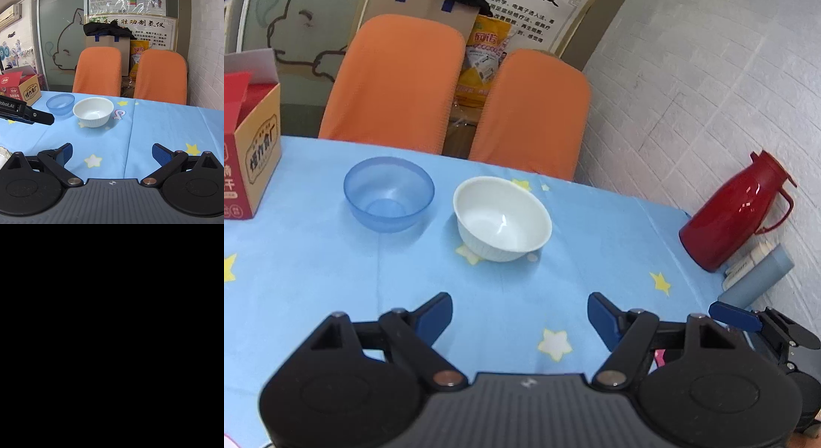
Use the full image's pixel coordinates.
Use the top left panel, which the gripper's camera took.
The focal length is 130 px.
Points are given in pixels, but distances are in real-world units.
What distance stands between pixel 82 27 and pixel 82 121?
1303 millimetres

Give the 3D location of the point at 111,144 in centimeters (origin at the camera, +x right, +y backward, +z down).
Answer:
(-0.1, -30.3, 7.8)

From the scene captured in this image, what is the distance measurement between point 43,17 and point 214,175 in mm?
1912

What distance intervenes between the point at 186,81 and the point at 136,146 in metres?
0.72

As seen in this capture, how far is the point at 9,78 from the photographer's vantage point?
1.249 ft

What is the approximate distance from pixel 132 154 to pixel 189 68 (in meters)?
1.13

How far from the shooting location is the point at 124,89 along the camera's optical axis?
1.07 m

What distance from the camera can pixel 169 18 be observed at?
2.884ft

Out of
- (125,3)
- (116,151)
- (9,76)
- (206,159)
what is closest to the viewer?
(206,159)

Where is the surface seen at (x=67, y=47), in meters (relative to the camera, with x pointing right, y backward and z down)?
(-0.538, -1.343, -0.774)

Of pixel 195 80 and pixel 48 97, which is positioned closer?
pixel 48 97

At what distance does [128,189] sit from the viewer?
0.05 m

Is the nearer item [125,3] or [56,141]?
[56,141]

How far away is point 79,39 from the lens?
125.8cm

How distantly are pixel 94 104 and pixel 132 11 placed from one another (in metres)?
1.12

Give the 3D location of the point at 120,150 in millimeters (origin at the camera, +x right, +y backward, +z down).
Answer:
(20, -287, 89)

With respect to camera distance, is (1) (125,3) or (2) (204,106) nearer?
(2) (204,106)

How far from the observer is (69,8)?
105.3 cm

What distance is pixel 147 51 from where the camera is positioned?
2.586 feet

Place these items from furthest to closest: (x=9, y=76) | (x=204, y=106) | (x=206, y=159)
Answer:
(x=204, y=106)
(x=9, y=76)
(x=206, y=159)

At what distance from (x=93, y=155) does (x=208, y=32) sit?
1.00 m

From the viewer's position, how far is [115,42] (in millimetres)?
1014

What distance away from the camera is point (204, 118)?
1.212 feet
